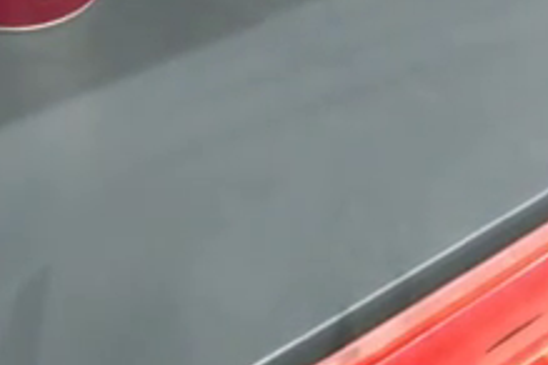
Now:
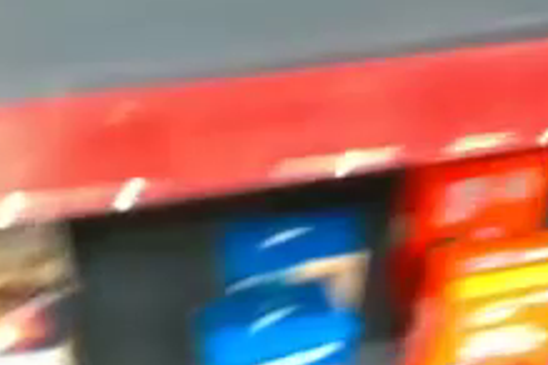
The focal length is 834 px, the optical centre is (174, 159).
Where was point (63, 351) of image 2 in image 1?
out of view
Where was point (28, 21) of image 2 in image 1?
out of view
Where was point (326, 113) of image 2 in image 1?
out of view
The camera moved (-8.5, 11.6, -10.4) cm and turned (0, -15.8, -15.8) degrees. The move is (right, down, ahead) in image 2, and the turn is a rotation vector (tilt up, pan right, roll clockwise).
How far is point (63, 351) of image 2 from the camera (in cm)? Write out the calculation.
Same point in image 1: out of view, so can't triangulate
Depth ≈ 50.6 cm
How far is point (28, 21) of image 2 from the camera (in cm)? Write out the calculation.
Same point in image 1: out of view, so can't triangulate
Depth ≈ 31.5 cm
